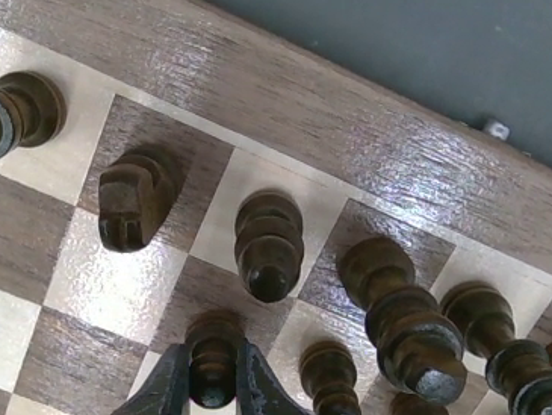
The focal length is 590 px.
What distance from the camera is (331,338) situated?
15.9 centimetres

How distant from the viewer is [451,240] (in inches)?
6.03

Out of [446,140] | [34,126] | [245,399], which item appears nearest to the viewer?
[245,399]

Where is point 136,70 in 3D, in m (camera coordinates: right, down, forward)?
(-0.032, -0.031, 0.138)

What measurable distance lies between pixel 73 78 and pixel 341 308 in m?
0.087

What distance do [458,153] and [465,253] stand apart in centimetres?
2.6

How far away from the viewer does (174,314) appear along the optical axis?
0.155 meters

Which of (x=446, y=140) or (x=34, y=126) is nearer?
(x=34, y=126)

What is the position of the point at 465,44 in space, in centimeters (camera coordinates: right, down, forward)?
(4.9, -4.2, 16.6)

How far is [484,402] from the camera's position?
0.166 metres

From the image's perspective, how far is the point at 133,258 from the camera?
150 millimetres

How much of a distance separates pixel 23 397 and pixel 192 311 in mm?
57

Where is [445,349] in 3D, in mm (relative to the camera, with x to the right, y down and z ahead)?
(31, 26, 108)

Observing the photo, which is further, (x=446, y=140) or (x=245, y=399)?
(x=446, y=140)

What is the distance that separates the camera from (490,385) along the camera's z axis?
0.129m

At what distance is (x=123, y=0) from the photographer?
5.29 inches

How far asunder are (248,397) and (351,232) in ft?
0.197

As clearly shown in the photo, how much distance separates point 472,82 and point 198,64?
3.00 inches

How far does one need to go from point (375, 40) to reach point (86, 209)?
8.7cm

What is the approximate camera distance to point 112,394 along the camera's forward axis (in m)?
0.160

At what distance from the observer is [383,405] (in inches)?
6.50

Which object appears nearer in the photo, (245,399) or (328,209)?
(245,399)

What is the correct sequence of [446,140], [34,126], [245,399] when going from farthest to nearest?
[446,140], [34,126], [245,399]
